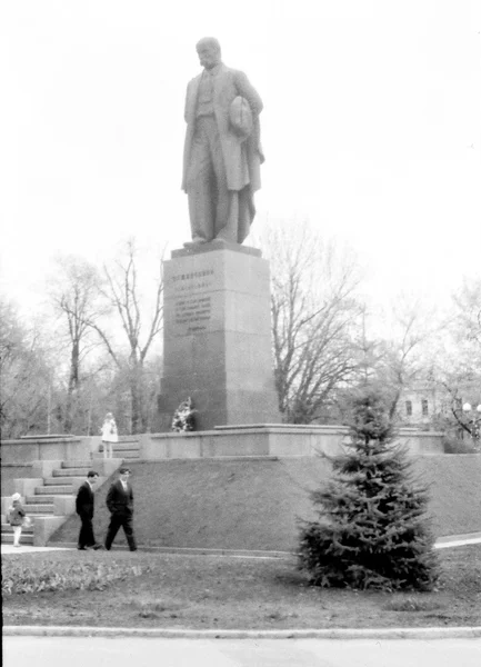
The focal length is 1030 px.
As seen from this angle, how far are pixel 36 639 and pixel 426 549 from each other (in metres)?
4.80

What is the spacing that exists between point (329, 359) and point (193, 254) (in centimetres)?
2173

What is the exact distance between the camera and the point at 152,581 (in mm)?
12148

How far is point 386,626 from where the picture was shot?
9.26m

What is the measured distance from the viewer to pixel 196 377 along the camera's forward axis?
23.0 m

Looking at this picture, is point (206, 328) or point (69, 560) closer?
point (69, 560)

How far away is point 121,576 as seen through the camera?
1248 centimetres

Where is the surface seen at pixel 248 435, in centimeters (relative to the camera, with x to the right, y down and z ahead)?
(15, 196, 1975)

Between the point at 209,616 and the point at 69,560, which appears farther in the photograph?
the point at 69,560

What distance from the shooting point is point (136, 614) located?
9984mm

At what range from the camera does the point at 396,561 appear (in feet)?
38.3

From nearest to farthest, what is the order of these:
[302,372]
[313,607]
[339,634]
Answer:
1. [339,634]
2. [313,607]
3. [302,372]

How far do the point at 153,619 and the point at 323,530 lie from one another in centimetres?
274

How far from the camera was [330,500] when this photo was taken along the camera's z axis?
1195 centimetres

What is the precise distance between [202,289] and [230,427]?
4.09 m

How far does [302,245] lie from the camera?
45.1m

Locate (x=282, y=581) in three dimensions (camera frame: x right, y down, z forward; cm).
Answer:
(50, 293, 1209)

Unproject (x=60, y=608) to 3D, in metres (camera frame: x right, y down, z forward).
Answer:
(-1.84, 2.80, 10.47)

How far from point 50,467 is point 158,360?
28.5 metres

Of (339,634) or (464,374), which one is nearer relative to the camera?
(339,634)

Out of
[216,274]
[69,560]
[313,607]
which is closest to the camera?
[313,607]

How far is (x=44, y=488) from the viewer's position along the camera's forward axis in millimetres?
21422

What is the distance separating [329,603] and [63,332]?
37.8 metres
